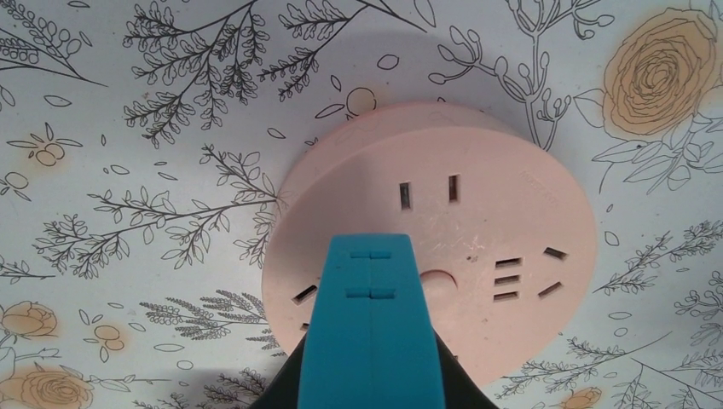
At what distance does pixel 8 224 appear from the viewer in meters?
0.12

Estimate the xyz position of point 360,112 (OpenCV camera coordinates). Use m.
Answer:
(-0.001, -0.028, 0.113)

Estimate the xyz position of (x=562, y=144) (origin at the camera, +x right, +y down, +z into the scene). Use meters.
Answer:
(0.068, -0.020, 0.124)

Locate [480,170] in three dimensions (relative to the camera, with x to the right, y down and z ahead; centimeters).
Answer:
(3.0, -0.8, 9.4)

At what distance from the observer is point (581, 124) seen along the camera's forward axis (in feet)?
0.40

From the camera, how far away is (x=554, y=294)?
11.4cm

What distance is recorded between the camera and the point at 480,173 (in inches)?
3.72

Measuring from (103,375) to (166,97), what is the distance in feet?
0.40

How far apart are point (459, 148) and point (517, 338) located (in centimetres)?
7.1

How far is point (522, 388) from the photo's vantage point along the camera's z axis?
18.2cm

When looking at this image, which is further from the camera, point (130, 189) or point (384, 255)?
point (130, 189)

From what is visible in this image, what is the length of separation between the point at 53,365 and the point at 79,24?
5.22 inches

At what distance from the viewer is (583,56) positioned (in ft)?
0.37

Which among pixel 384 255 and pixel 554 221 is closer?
pixel 384 255

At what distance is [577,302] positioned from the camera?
0.384 ft

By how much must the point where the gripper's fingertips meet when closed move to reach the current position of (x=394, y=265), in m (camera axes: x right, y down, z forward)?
(0.005, -0.022, -0.018)

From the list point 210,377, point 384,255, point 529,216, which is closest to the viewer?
point 384,255

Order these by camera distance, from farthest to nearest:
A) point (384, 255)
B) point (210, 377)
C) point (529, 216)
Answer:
point (210, 377) → point (529, 216) → point (384, 255)

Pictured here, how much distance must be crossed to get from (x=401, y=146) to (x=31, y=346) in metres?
0.16

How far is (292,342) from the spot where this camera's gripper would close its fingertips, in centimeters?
3.5

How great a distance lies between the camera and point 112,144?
110mm

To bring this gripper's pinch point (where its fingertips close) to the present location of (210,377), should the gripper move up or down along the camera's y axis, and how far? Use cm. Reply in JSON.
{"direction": "down", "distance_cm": 4.1}

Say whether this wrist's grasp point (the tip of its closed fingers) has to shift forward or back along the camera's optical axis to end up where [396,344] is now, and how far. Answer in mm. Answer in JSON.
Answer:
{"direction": "back", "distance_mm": 37}

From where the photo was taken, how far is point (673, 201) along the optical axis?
0.458 feet

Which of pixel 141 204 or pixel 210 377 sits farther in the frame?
pixel 210 377

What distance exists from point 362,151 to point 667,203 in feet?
0.42

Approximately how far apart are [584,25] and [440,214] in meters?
0.07
